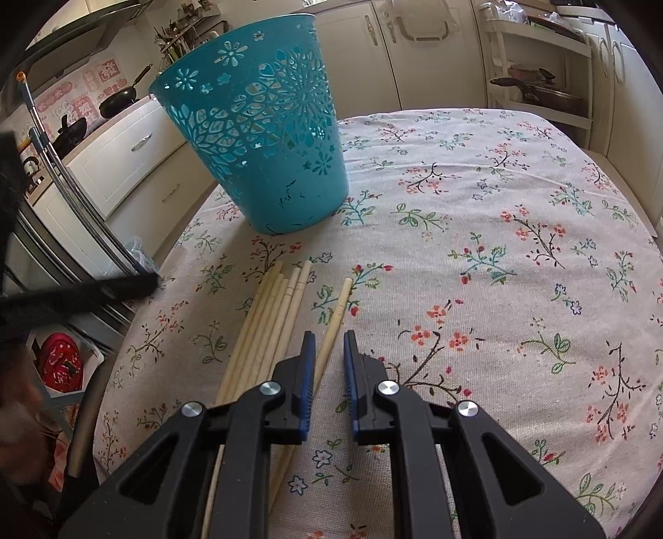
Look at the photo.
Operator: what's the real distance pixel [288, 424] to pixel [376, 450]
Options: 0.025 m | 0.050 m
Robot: 0.050 m
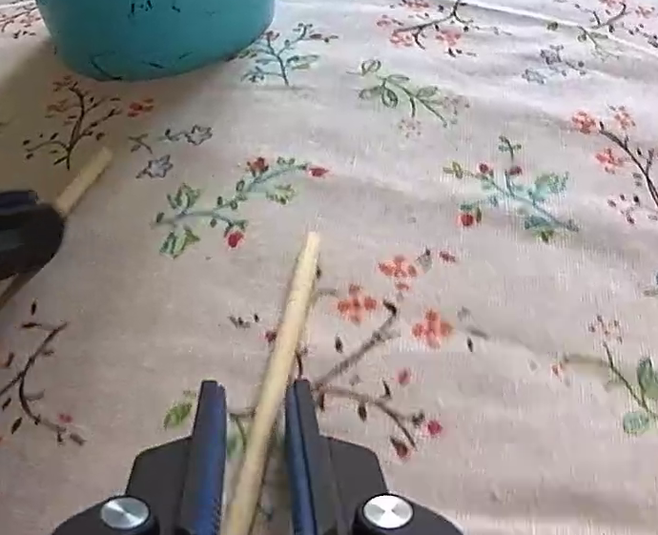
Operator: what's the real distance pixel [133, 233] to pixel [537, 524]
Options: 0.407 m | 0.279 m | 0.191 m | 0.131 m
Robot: 0.131 m
